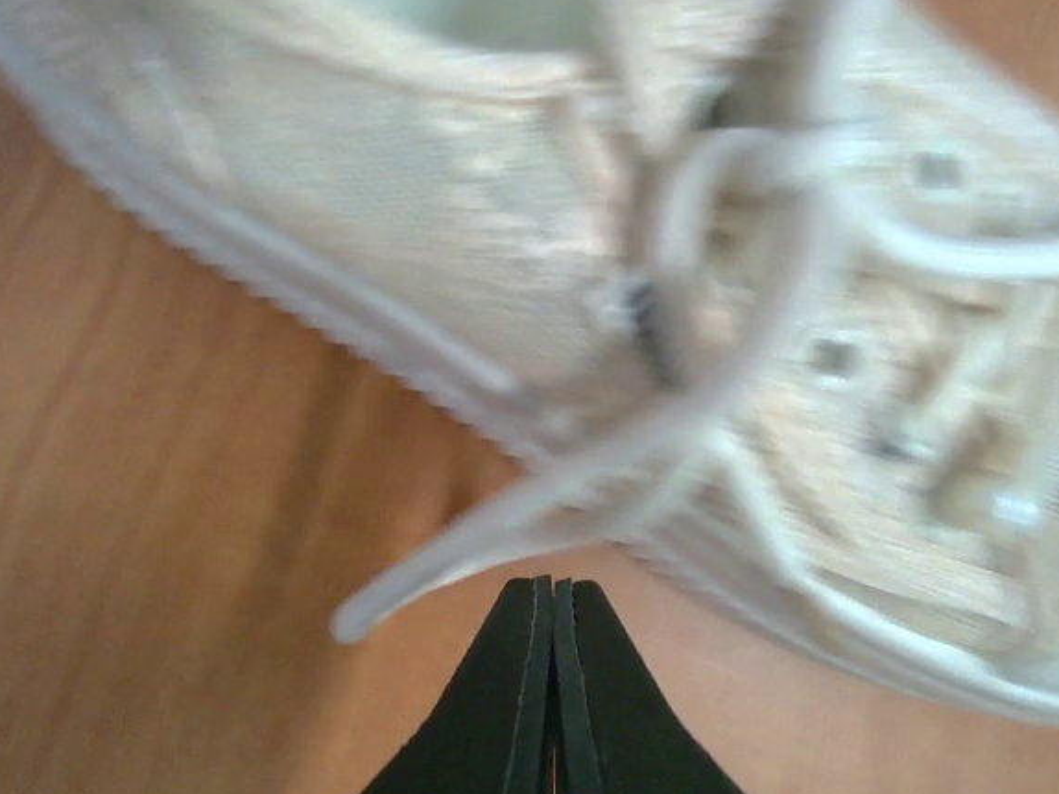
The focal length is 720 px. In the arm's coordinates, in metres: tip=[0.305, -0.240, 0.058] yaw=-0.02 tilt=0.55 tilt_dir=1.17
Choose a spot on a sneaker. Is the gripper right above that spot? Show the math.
Sneaker: at (668, 167)
Spot straight below the gripper: (512, 572)
Error right in the picture ≈ 0.010 m
Error up in the picture ≈ 0.056 m
Picture right, in the arm's axes = (cos(yaw), sin(yaw)) = (cos(-0.02), sin(-0.02)) = (1.000, -0.020)
Picture up, in the arm's axes = (-sin(yaw), cos(yaw)) = (0.020, 1.000)
Move = error right × picture right + error up × picture up = 0.010 × (1.000, -0.020) + 0.056 × (0.020, 1.000) = (0.011, 0.056) m
Target = tip + move = (0.305, -0.240) + (0.011, 0.056) = (0.316, -0.184) m
Distance to move = √(0.011² + 0.056²) = 0.057 m
Lined up (within 0.02 m)? 0.057 ≥ 0.02, so no
